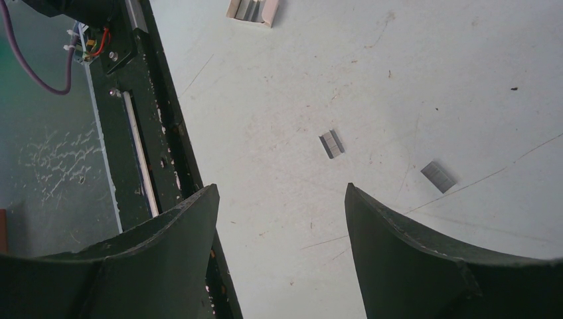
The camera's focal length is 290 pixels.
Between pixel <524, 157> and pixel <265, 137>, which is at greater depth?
Probably pixel <265, 137>.

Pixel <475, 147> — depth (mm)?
About 234 mm from the camera.

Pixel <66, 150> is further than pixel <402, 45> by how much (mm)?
214 mm behind.

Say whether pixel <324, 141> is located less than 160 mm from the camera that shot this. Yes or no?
No.

